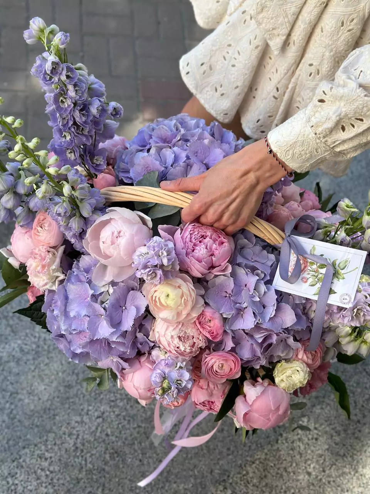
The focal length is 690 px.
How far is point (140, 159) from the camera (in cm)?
96.7
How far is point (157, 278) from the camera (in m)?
0.867
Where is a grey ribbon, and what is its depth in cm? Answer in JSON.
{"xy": [298, 269], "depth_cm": 90.6}
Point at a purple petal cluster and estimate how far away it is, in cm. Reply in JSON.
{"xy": [98, 318], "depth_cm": 90.5}
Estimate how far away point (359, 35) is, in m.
1.053
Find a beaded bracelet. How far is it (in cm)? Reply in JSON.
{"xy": [277, 158], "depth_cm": 94.8}
